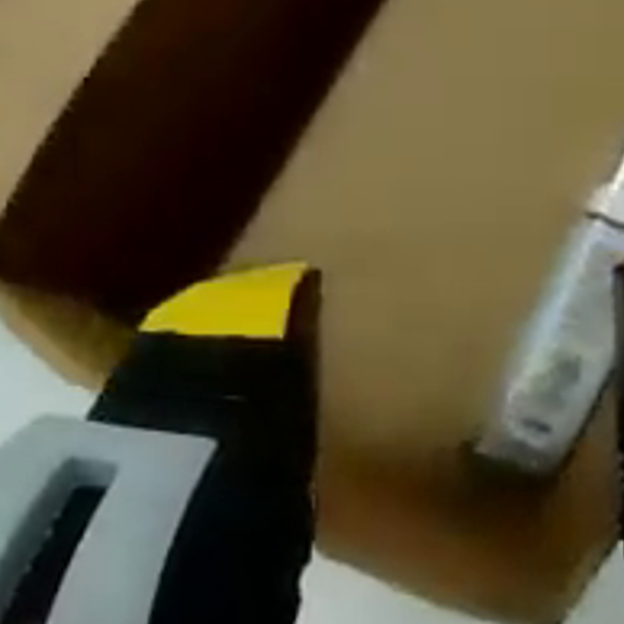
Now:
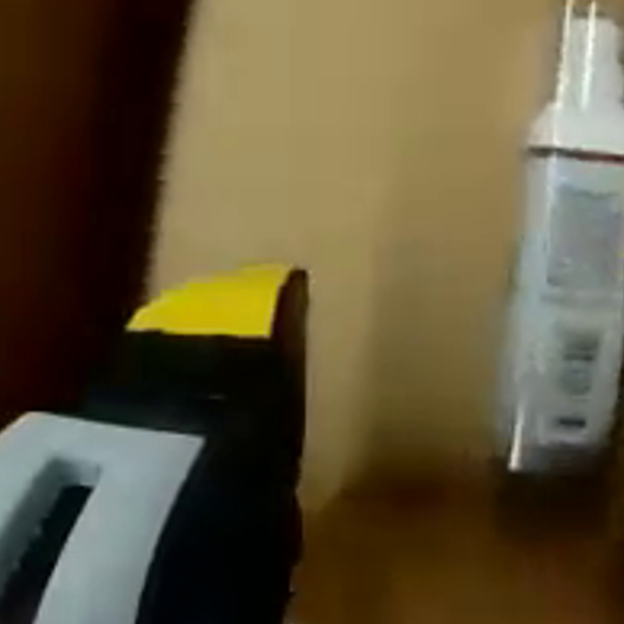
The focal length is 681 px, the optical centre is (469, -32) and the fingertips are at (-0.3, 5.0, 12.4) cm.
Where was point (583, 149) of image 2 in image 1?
[622, 222]
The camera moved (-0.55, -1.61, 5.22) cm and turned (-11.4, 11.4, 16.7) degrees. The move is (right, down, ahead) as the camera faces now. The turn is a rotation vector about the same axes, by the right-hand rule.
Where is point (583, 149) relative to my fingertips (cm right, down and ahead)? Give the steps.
In image 1: (622, 222)
Lens distortion: too large to triangulate
Depth ~ 15.2 cm
Right of the camera ~ 2.6 cm
Down from the camera ~ 4.2 cm
Offset = (right, down, depth) - fingertips = (2.6, 4.2, 15.2) - (-0.3, 5.0, 12.4) = (2.9, -0.8, 2.8) cm
Would closing now pinch that exact spot? no
